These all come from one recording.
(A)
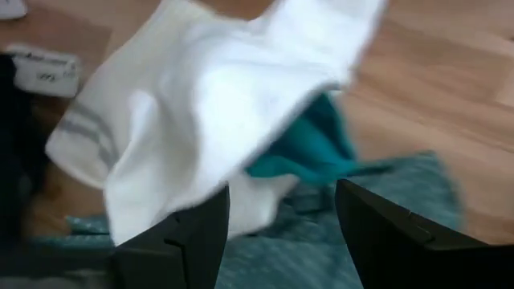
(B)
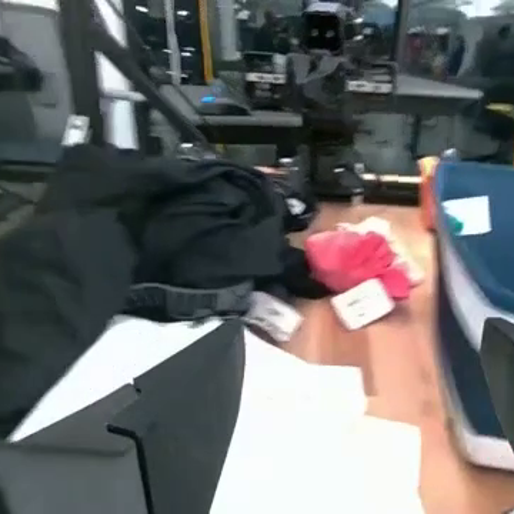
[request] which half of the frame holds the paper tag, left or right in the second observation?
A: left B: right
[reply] B
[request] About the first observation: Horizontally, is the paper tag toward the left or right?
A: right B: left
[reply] B
